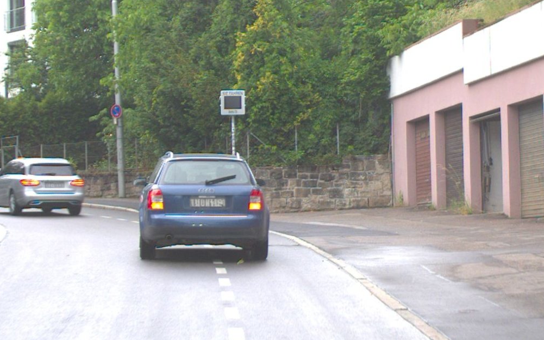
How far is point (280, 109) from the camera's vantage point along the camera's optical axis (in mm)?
48806

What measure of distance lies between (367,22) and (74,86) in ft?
76.7

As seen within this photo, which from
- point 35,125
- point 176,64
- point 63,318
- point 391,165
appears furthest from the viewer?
point 35,125

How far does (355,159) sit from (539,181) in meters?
11.2

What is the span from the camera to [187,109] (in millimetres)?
52912

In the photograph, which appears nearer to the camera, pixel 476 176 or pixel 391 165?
pixel 476 176

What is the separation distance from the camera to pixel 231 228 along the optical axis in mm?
23733

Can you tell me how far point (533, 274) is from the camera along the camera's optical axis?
20.4 m

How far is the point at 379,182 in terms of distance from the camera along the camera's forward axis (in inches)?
1904

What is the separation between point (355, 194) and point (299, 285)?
28.7 metres

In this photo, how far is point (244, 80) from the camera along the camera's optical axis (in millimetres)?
50434

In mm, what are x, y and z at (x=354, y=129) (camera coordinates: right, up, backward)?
(2179, 1063, -49331)

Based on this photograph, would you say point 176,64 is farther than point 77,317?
Yes

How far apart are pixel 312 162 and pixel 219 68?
4.30 meters

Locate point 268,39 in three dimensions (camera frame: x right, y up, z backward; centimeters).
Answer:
(-10, 343, -4919)

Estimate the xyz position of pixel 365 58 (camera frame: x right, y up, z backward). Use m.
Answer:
(2.52, 2.97, -50.09)

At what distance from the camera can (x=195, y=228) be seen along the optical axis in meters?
23.7

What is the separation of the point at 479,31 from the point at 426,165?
646 cm

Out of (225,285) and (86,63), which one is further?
(86,63)

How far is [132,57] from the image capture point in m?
66.4

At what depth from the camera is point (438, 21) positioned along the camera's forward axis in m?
46.4

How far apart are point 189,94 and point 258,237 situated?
28.7 m

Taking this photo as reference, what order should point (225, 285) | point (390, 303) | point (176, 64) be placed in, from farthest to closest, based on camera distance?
point (176, 64) > point (225, 285) > point (390, 303)
